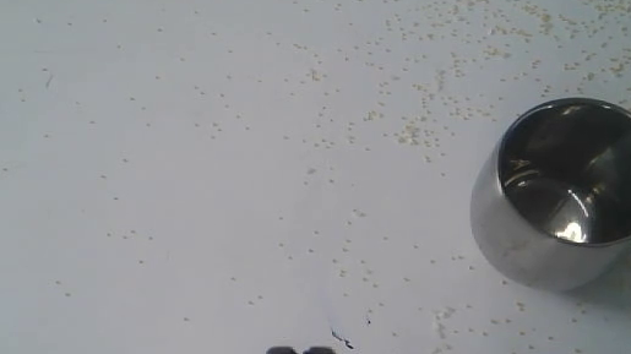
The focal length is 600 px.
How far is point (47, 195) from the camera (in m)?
0.362
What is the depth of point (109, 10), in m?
0.411
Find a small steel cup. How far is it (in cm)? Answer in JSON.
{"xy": [575, 184], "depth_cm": 30.3}
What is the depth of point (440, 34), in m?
0.368
